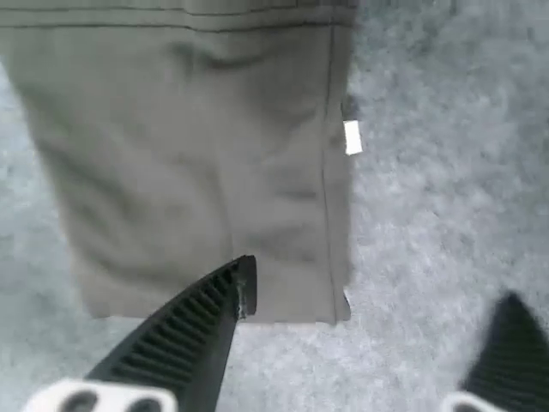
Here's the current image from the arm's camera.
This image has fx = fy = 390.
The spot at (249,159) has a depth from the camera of 0.20 metres.
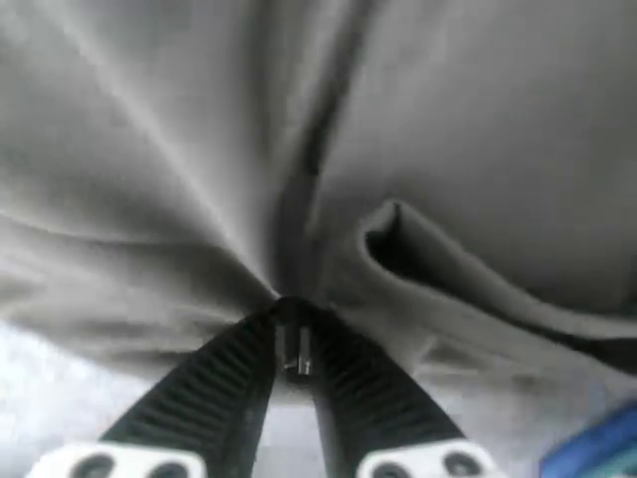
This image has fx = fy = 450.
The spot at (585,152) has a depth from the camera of 0.11 metres.
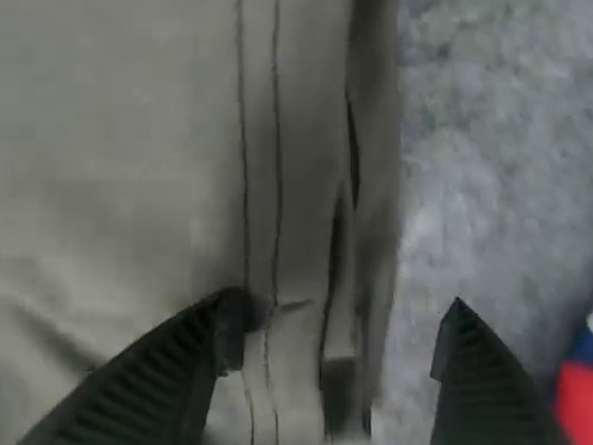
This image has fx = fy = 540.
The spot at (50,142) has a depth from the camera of 0.13 metres.
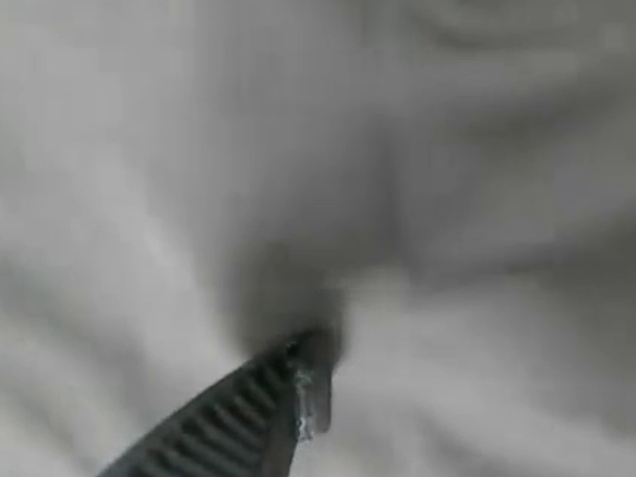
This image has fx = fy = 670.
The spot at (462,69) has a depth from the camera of 0.11 metres.
